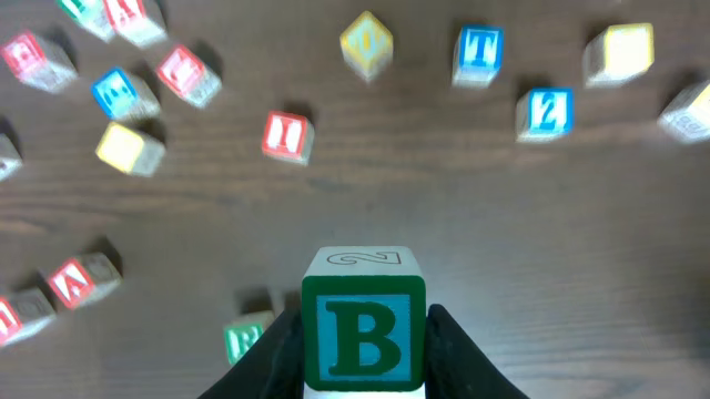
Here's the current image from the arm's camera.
- How much distance separates the camera from the surface at 677,130 (metres)?
- Roughly 0.270 m from the viewpoint.
- What's the length of the vector from the surface at 233,242 to the surface at 233,221 (metres)?
- Straight line: 0.018 m.
- distance camera the surface at 382,241
Use metres.
- Looks like 0.294 m.
